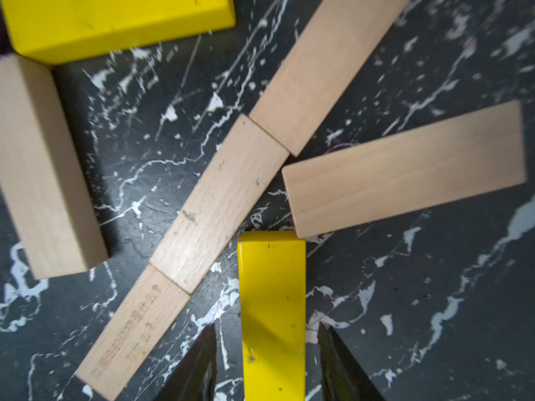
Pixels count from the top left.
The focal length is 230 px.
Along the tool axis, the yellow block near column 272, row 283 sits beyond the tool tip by 1 cm.
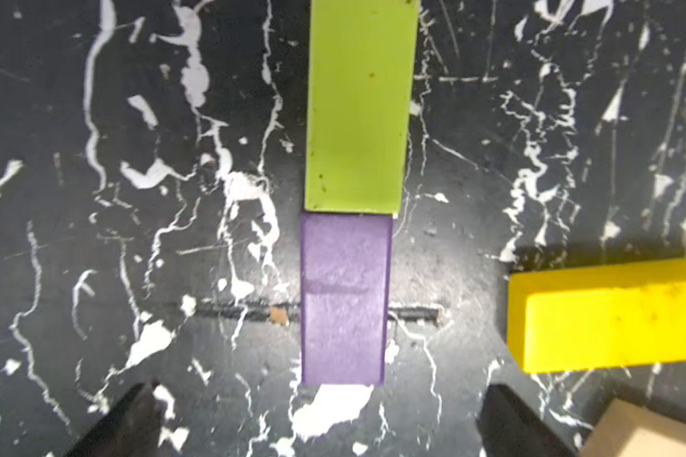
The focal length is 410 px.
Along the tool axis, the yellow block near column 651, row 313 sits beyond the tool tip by 4 cm.
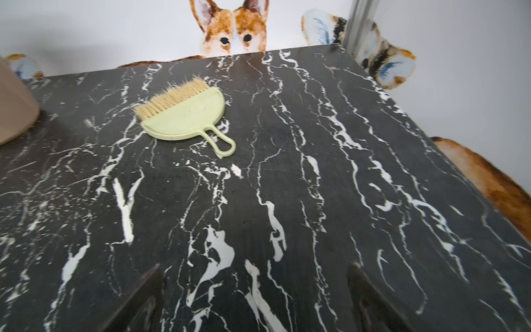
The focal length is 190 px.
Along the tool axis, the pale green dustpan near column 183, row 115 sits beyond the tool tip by 19 cm.
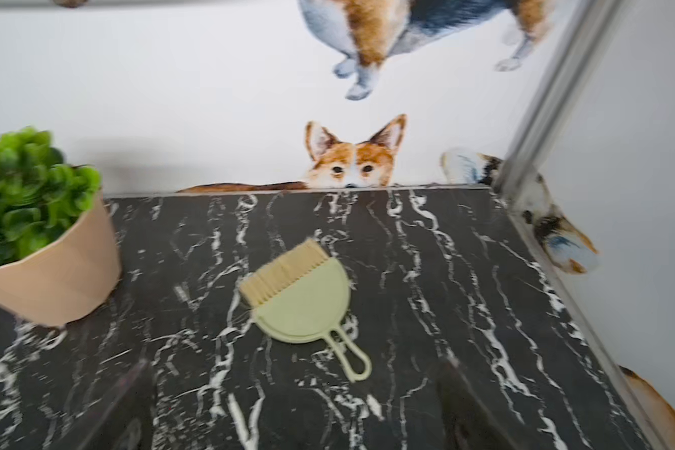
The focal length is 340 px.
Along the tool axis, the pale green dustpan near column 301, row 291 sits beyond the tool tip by 24 cm.
